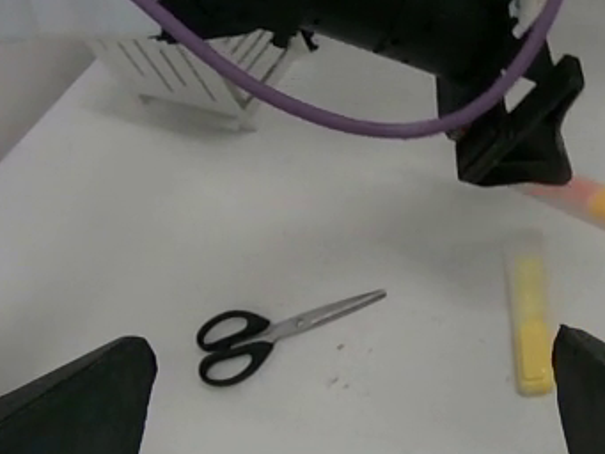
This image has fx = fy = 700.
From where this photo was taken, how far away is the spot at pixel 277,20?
around 350 mm
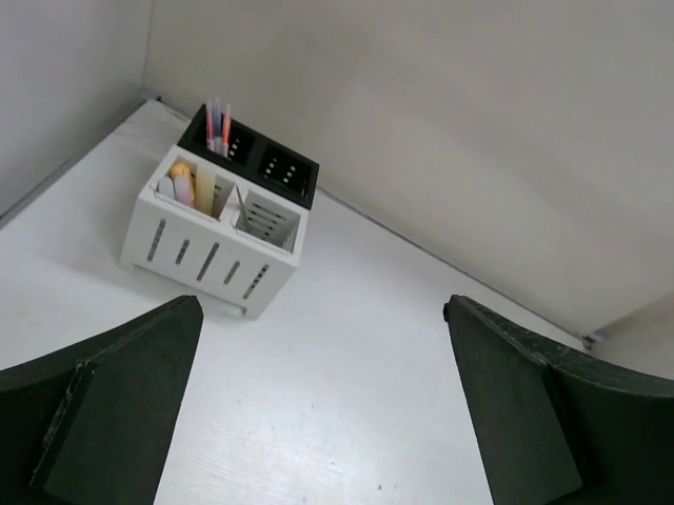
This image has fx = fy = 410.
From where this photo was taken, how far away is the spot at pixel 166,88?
around 752 mm
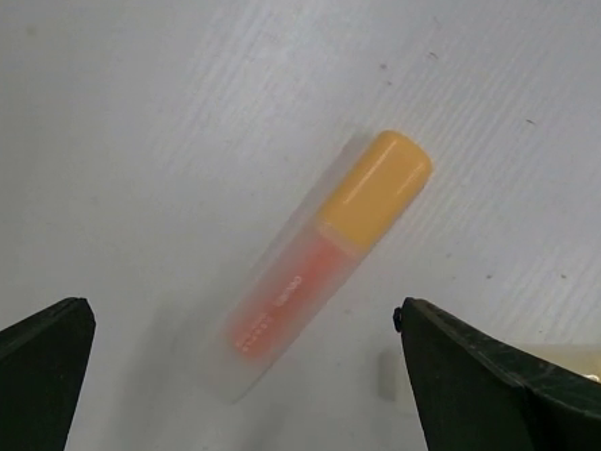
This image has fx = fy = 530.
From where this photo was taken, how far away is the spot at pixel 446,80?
around 204 mm
